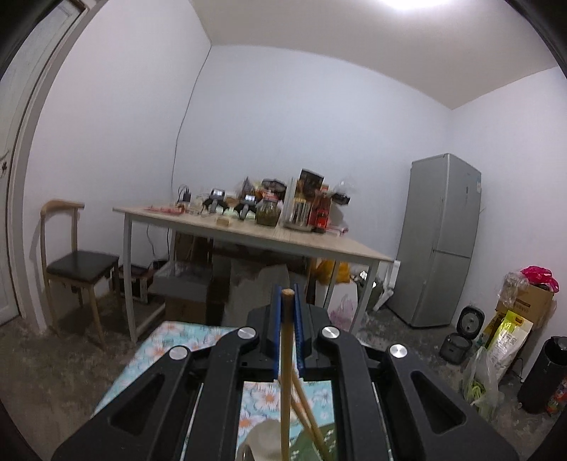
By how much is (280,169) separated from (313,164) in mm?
327

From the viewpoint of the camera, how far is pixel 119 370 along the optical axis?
654 mm

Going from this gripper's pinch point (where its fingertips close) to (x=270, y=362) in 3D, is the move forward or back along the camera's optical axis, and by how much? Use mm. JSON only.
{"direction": "back", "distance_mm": 61}

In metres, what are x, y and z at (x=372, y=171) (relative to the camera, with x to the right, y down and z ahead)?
(0.909, -0.689, 2.032)

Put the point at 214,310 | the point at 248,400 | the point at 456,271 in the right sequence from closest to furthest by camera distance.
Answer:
1. the point at 248,400
2. the point at 214,310
3. the point at 456,271

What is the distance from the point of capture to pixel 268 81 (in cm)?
189.1

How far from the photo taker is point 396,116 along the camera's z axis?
1.95 m

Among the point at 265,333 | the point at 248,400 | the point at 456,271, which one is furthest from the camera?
the point at 456,271

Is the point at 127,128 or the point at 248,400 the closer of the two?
the point at 248,400

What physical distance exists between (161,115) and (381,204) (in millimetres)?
2319

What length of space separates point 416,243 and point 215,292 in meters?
1.79

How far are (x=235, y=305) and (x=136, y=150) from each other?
1411 mm

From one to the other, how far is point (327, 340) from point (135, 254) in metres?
2.02

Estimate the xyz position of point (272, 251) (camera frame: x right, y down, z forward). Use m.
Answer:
(-0.090, 0.100, 1.754)

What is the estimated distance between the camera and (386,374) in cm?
6.2

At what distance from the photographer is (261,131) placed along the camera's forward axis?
1964 mm

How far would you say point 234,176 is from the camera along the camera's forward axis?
79.32 inches

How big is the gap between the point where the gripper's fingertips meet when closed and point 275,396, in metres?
0.32

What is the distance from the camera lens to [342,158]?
2010mm

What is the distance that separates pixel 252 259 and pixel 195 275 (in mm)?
564

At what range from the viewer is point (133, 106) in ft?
3.63

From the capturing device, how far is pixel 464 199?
4.777 feet

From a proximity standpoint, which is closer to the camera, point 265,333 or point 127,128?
point 265,333

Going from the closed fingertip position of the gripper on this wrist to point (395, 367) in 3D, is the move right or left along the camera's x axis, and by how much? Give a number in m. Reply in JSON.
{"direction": "right", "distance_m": 0.039}

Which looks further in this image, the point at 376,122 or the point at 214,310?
the point at 376,122

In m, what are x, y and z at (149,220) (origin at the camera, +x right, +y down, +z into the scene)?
(-0.552, -0.077, 0.772)

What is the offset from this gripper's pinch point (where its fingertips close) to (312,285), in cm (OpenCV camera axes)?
(22.3, 33.2, 156.1)
